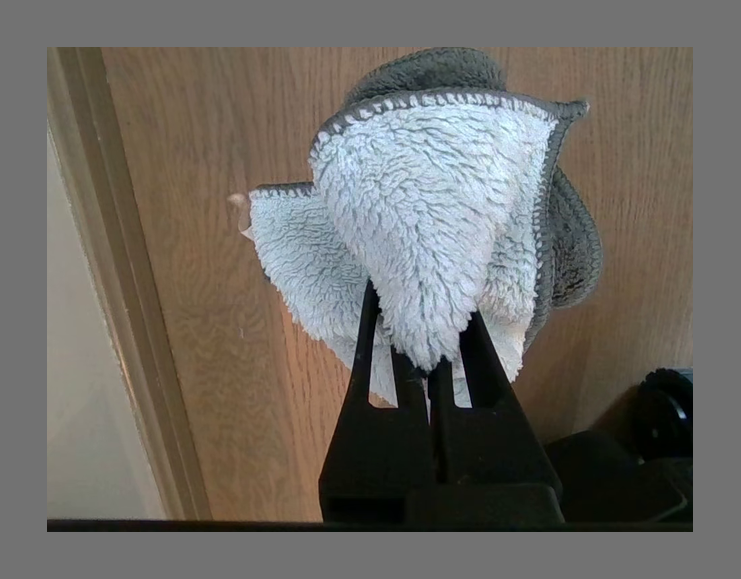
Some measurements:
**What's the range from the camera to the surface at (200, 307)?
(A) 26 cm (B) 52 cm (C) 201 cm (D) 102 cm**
(B)

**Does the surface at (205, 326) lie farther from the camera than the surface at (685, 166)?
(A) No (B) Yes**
(B)

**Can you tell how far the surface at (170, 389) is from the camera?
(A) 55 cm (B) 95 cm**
(A)

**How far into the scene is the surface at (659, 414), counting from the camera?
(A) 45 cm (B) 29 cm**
(A)

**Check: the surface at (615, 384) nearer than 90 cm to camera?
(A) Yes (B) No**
(A)

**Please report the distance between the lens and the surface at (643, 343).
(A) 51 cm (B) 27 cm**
(A)

